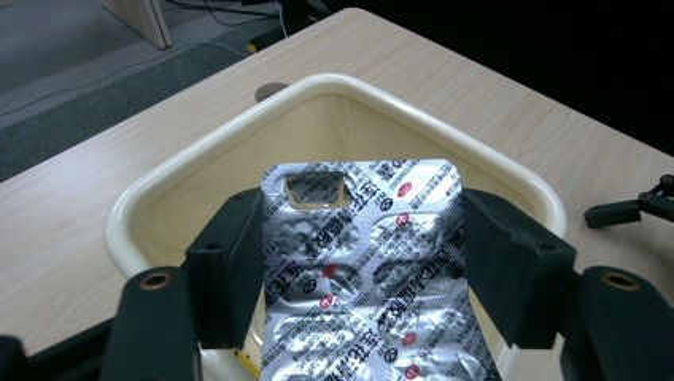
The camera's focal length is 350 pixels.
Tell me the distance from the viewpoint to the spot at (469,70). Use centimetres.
46.7 cm

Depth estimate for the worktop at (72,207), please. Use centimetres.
30.9 cm

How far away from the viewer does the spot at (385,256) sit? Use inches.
3.7 in

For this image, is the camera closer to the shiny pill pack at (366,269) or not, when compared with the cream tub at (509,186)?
yes

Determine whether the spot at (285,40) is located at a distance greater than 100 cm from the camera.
no

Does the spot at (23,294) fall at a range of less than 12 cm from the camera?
no

